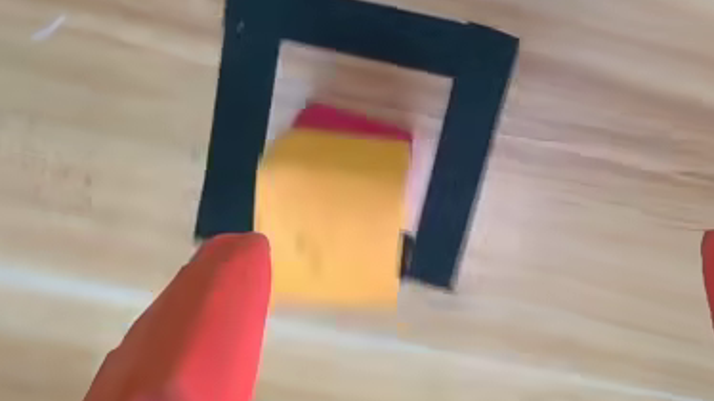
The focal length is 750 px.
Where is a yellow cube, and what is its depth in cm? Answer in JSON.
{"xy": [335, 239], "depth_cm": 20.5}
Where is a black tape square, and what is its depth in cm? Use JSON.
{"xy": [476, 144], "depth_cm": 27.9}
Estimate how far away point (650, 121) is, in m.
0.279
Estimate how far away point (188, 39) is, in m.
0.261
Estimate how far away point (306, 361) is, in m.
0.308
